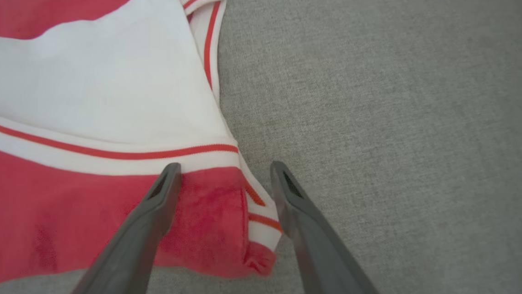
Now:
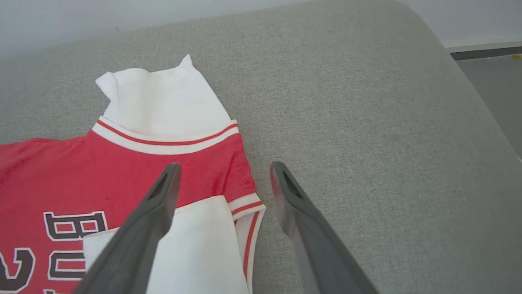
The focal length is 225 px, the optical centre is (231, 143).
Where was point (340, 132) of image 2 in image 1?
[400, 39]
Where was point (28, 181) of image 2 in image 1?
out of view
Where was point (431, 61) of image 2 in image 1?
out of view
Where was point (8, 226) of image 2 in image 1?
out of view
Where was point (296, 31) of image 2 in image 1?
out of view
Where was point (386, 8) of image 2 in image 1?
out of view
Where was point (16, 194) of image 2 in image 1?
out of view
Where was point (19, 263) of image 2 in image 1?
out of view
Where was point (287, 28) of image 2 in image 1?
out of view
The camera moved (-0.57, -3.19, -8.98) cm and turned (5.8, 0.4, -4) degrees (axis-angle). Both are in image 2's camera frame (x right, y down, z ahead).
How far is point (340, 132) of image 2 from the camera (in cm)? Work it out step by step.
Match in image 1: (400, 39)
Lens distortion: small
Corrected for the turn = (400, 39) rotated by (-5.8, -0.4, 4) degrees = (397, 77)
Parallax in x = 397 - 340 = 57 px
Pixels from centre = 397 - 231 = 166 px
Depth = (focal length × move right - pixels from centre × move ahead) / parallax = (225 × (-0.57) - 166 × (-8.98)) / 57 = (-128.25 - (-1490.68)) / 57 = 1362.43 / 57 = 23.9 cm
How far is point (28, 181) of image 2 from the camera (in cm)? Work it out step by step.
Match in image 1: out of view, so can't triangulate
Estimated depth ≈ 22.5 cm
